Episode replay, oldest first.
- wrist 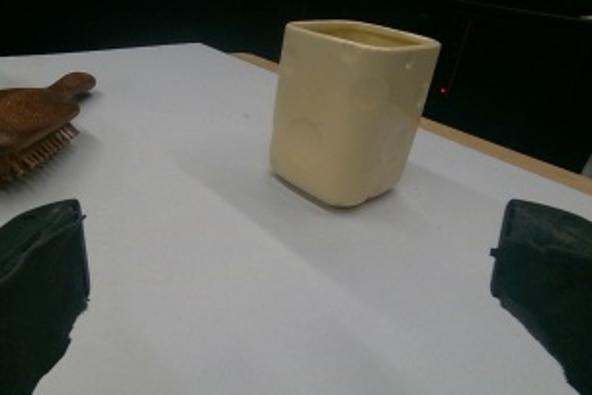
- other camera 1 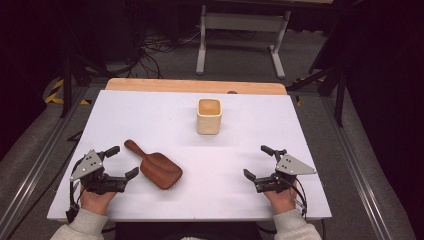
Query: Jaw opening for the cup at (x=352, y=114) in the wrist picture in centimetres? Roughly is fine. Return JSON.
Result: {"result_cm": 10}
